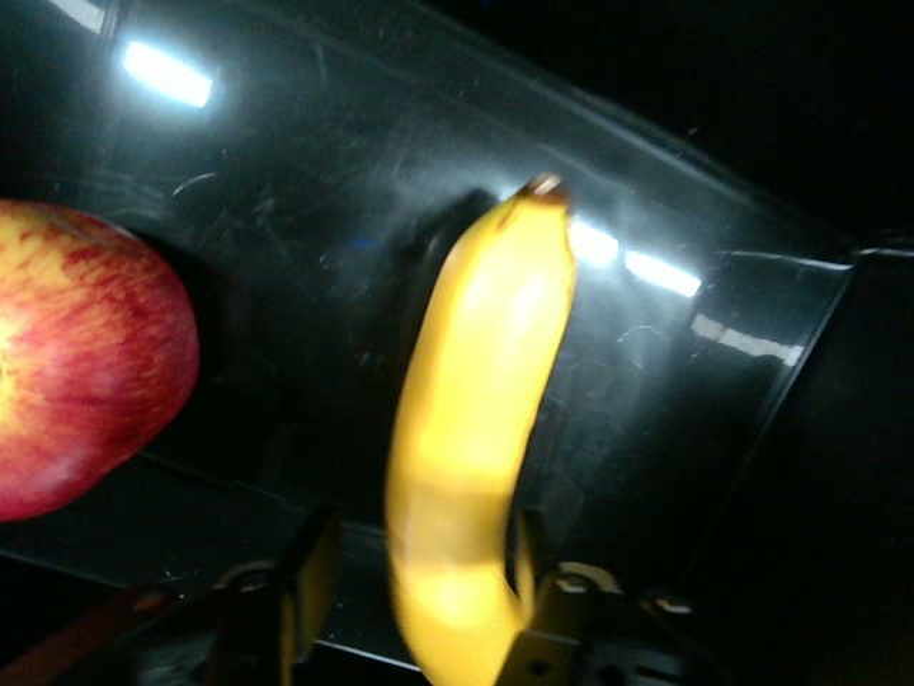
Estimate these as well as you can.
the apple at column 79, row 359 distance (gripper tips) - 10.4 cm
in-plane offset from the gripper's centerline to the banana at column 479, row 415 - 1.5 cm to the right / 4.7 cm up
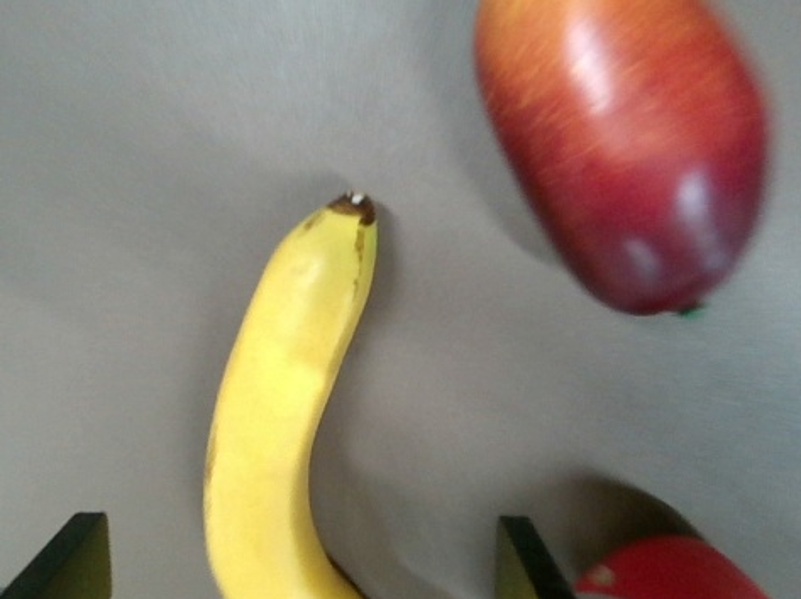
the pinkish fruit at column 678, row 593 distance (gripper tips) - 12.2 cm
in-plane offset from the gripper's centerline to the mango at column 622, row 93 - 8.1 cm to the right / 11.5 cm up
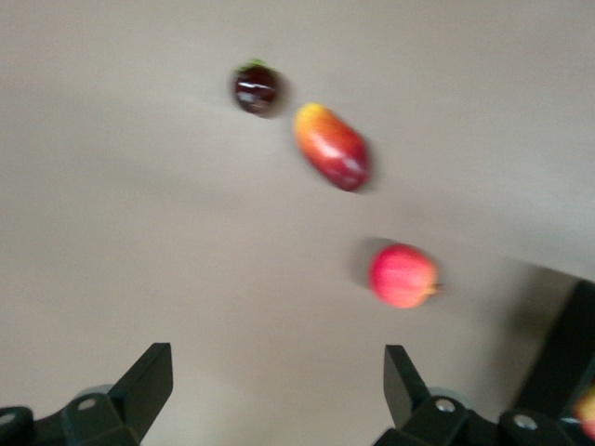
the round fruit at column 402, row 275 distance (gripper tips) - 29.1 cm
